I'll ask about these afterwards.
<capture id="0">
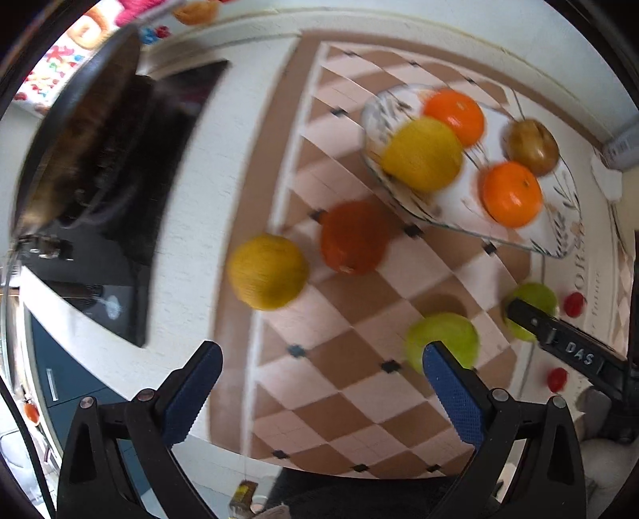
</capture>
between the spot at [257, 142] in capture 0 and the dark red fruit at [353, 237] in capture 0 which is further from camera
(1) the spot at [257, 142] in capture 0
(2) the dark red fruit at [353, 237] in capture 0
1

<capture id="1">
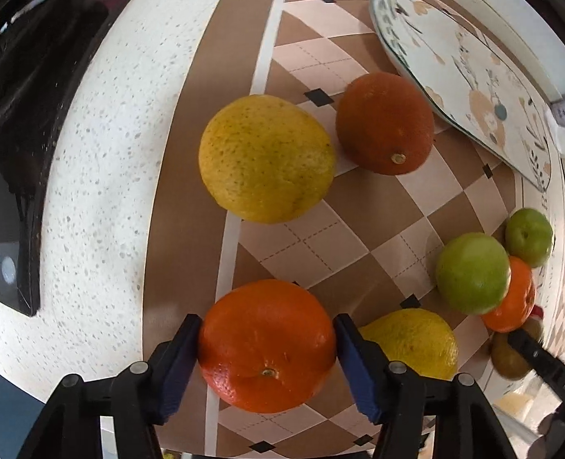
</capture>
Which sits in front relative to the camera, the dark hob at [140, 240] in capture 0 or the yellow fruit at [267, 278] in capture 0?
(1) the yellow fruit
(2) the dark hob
1

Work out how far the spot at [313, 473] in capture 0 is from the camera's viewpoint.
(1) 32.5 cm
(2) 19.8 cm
2

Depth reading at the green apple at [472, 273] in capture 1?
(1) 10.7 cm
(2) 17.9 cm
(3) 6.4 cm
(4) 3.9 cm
1

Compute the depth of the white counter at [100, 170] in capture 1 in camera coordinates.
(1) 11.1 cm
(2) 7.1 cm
1

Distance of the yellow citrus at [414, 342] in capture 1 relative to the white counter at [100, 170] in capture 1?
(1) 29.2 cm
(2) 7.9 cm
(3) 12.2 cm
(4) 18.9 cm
4

